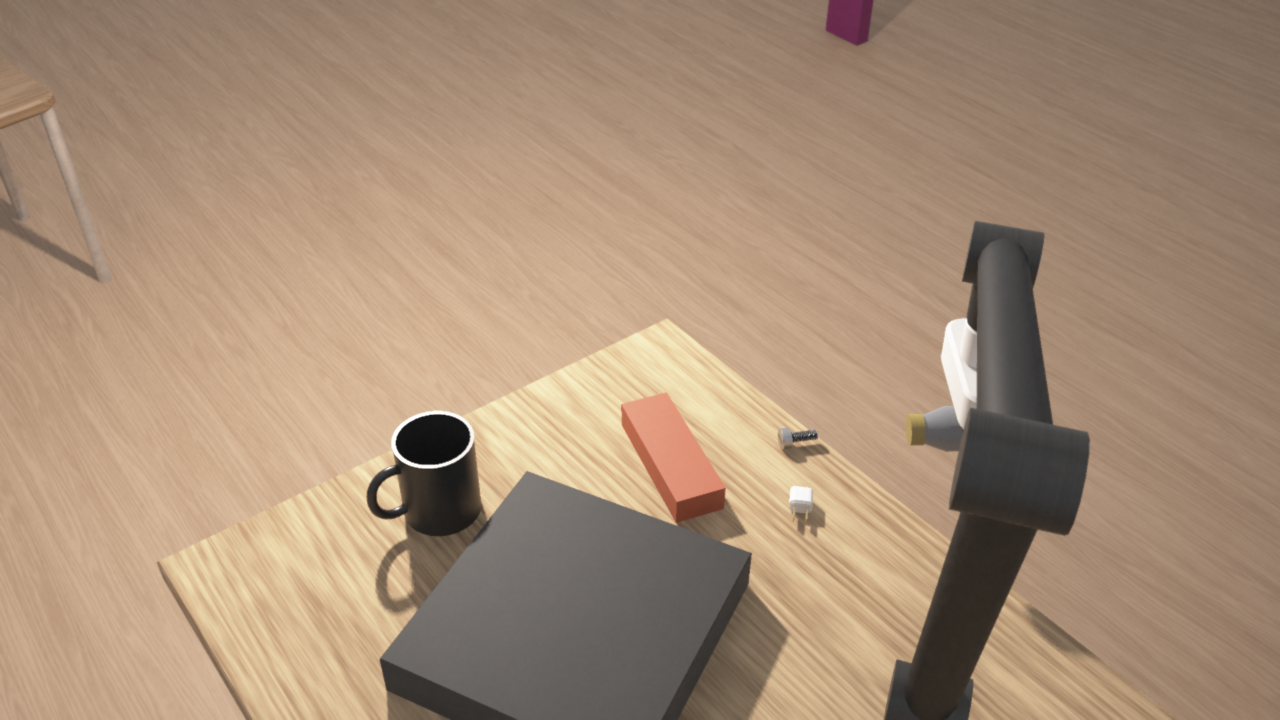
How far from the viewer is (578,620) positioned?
40.57 inches

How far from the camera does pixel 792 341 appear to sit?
2513 mm

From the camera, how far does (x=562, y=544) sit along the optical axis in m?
1.10

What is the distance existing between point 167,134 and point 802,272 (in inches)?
69.39

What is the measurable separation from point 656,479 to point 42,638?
49.43 inches

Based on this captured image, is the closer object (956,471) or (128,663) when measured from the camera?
(956,471)

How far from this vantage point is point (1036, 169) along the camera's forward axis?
306.9 centimetres

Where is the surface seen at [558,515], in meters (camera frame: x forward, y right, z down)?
(1.125, -0.078, 0.149)

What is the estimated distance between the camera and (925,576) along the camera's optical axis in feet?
3.71

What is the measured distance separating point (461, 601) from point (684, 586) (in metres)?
0.20

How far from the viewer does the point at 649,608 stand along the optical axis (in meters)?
1.04

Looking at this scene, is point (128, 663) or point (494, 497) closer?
point (494, 497)

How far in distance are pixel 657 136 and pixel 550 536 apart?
7.291 ft

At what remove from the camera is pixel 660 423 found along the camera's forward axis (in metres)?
1.25

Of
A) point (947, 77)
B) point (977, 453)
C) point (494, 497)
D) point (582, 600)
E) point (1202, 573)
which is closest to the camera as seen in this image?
point (977, 453)

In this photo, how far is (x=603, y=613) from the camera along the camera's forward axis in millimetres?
1036

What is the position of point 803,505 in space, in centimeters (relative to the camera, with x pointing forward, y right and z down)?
(118.3, 16.5, 14.7)
